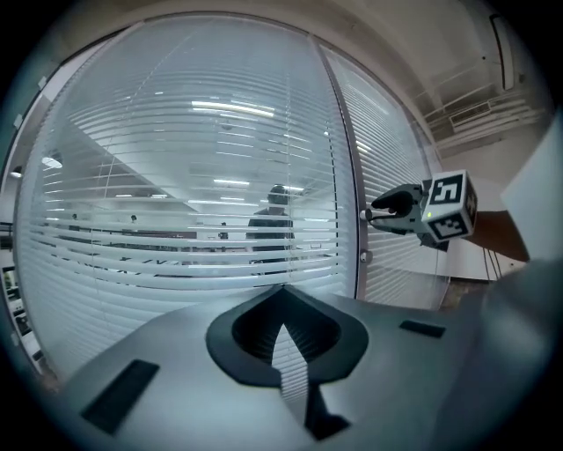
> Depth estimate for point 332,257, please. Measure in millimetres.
257
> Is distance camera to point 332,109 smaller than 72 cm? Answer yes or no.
yes
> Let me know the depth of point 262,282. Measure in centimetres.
20.3
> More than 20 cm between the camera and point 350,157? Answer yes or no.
yes
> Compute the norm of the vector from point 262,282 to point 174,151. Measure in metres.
0.258
